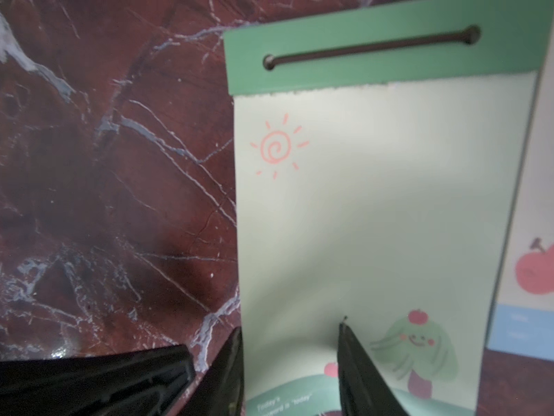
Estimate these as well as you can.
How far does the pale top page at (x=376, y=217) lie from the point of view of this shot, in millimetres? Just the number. 82
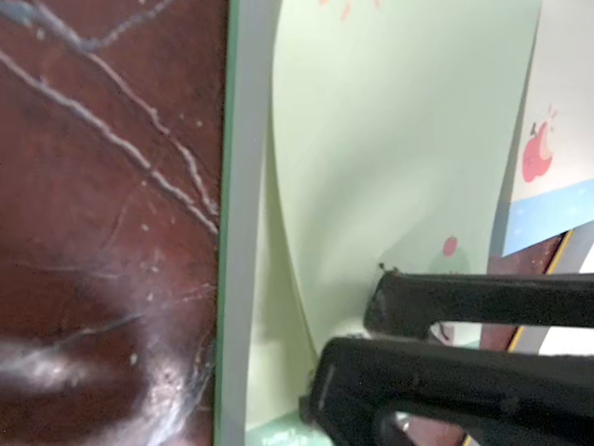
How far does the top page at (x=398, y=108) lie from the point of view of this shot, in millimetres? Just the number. 115
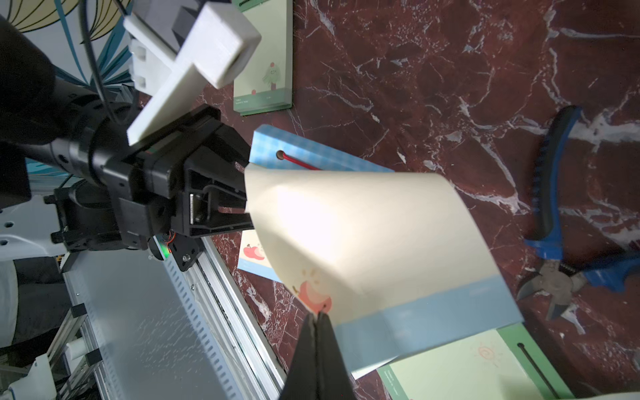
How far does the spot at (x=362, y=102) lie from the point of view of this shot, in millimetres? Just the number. 255
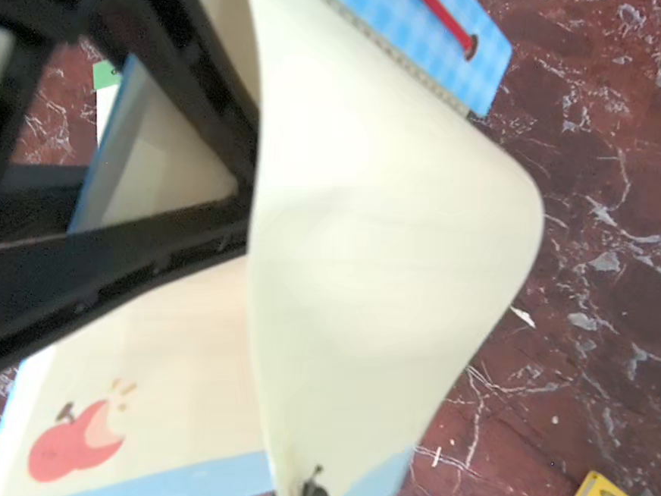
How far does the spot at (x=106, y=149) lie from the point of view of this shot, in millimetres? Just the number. 80
